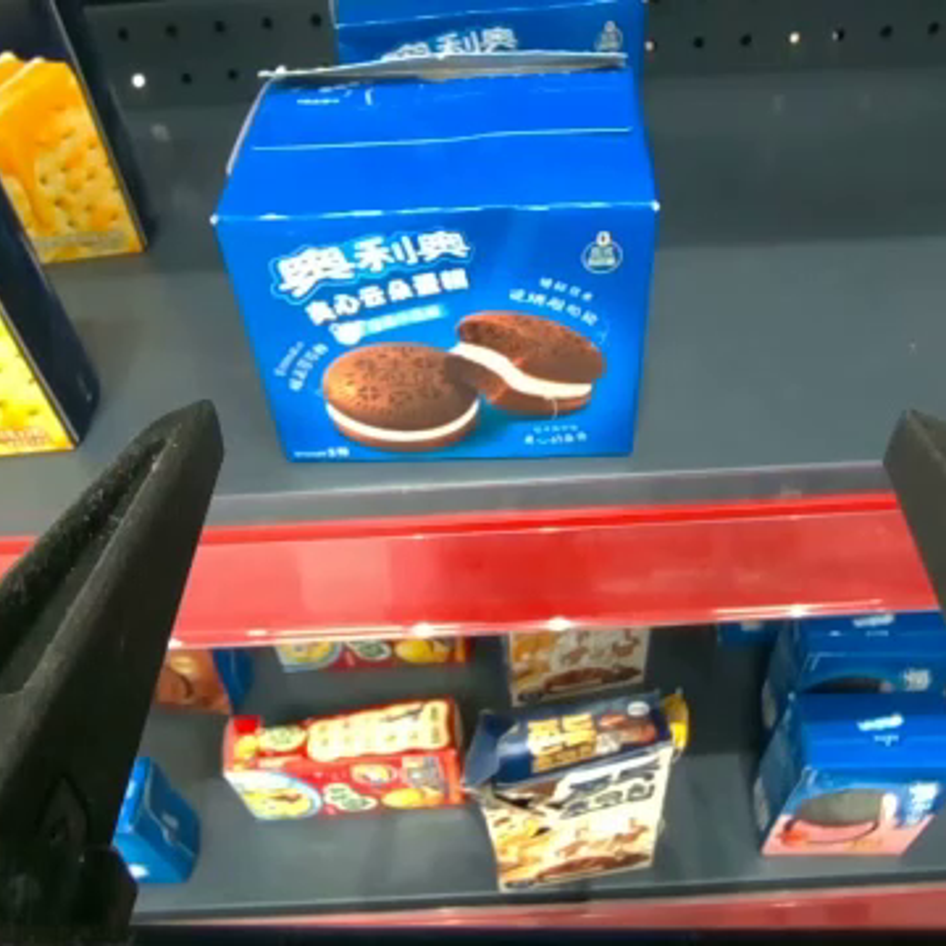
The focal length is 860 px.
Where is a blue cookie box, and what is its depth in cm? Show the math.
Pixel: (448, 193)
Endpoints: (228, 262), (653, 253)
Span in pixels = √((653 − 228)² + (262 − 253)²) = 425 px
True span ≈ 11.3 cm
Distance from the camera = focal length × true span / span in pixels = 860 × 11.3 / 425 = 22.9 cm
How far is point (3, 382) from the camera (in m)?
0.27
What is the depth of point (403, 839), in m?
0.61
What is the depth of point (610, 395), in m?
0.26
